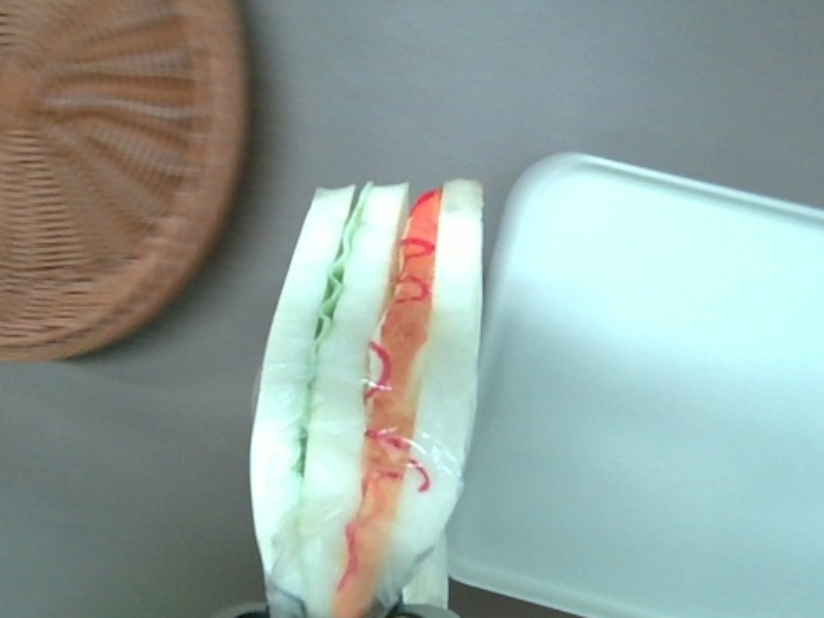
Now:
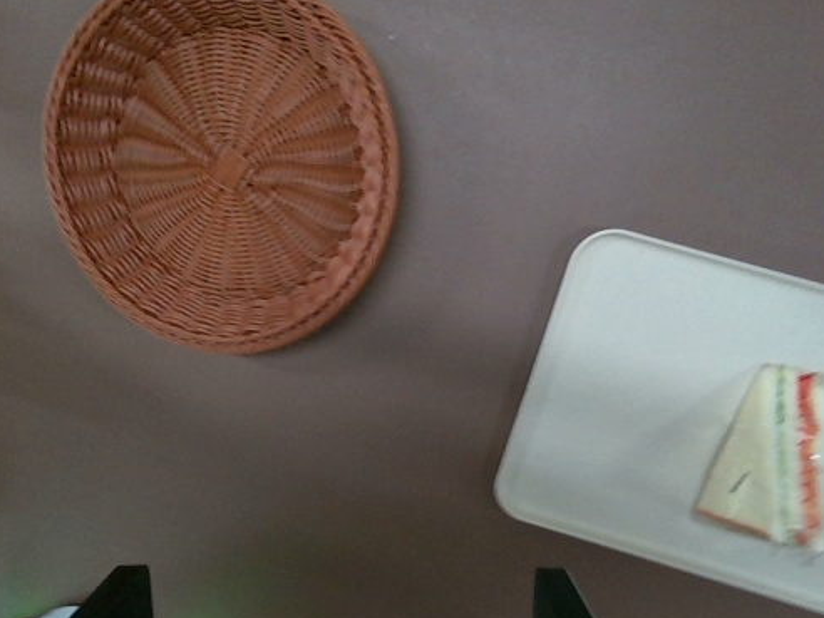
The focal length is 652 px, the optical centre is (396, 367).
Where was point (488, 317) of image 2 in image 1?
hidden
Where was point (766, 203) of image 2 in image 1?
[810, 105]
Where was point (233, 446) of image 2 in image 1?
[74, 485]
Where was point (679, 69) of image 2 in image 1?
out of view
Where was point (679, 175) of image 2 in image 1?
[675, 67]
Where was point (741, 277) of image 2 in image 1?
[772, 222]
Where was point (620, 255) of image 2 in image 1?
[585, 190]
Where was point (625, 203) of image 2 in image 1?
[595, 115]
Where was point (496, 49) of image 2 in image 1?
out of view
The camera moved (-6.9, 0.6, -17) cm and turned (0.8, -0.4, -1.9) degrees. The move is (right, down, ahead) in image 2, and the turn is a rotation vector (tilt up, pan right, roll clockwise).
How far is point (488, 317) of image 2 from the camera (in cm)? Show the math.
Same point in image 1: hidden, so can't triangulate
Depth by eye ≈ 54.7 cm
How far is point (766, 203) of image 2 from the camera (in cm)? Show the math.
Same point in image 1: (810, 105)
Lens distortion: small
Corrected for the turn = (810, 105) rotated by (-0.8, 0.4, 1.9) degrees = (822, 128)
Shift in y = 128 - 203 = -75 px
Pixels from centre = 128 - 367 = -239 px
Depth = (focal length * move down - pixels from centre * move ahead) / shift = (652 * 0.6 - (-239) * (-17)) / (-75) = (391.2 - 4063) / (-75) = -3671.8 / (-75) = 49.0 cm
